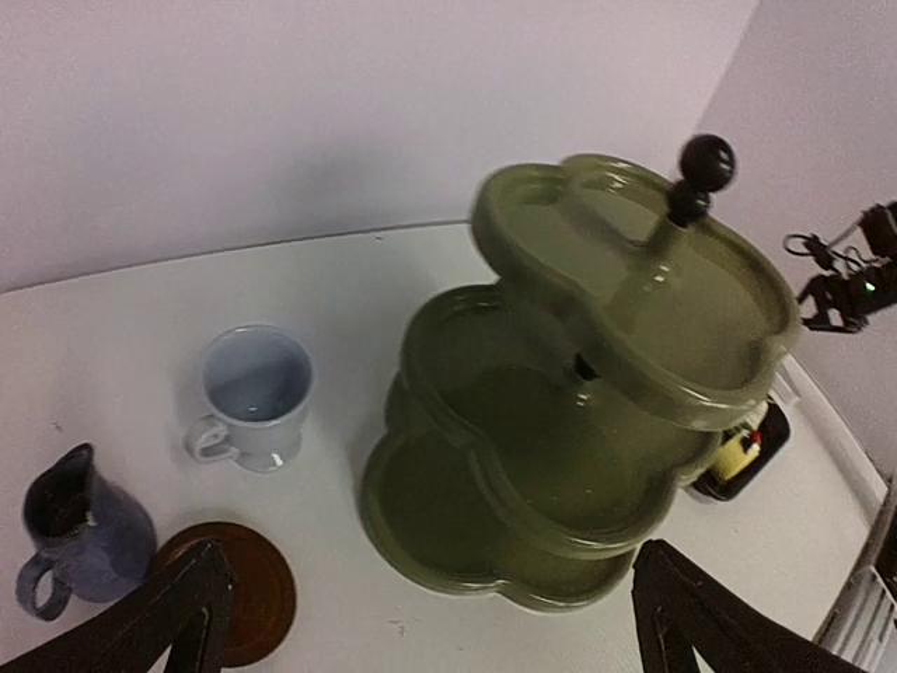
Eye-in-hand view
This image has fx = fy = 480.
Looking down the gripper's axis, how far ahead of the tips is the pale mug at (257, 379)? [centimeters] 24.2 cm
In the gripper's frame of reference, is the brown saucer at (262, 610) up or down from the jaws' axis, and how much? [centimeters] Down: 20.9 cm
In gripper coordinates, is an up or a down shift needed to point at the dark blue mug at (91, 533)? Down
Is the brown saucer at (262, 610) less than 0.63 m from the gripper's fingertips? Yes
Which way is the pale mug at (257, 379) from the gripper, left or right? Left
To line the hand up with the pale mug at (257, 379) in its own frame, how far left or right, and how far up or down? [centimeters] Left: 14.0 cm and down: 10.0 cm
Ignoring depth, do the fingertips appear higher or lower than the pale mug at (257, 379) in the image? Lower
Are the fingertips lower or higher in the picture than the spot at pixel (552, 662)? Higher
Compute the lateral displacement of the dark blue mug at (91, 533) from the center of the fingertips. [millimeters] Left: 214 mm
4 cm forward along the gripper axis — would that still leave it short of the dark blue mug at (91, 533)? Yes
